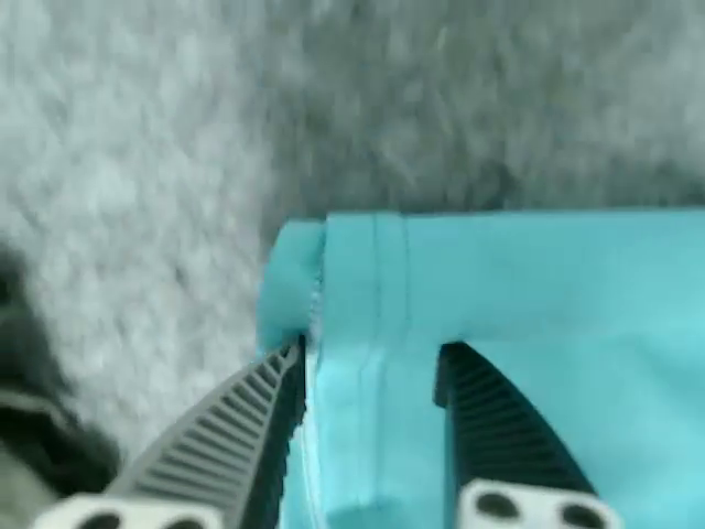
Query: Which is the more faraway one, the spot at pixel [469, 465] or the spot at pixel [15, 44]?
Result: spot at pixel [15, 44]
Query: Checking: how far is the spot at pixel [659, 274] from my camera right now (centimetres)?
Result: 12.5
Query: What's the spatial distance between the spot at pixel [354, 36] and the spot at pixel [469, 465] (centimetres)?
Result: 9.1
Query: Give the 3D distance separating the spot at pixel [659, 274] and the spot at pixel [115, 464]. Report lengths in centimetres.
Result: 16.9
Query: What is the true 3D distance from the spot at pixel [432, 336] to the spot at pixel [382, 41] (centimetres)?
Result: 7.0
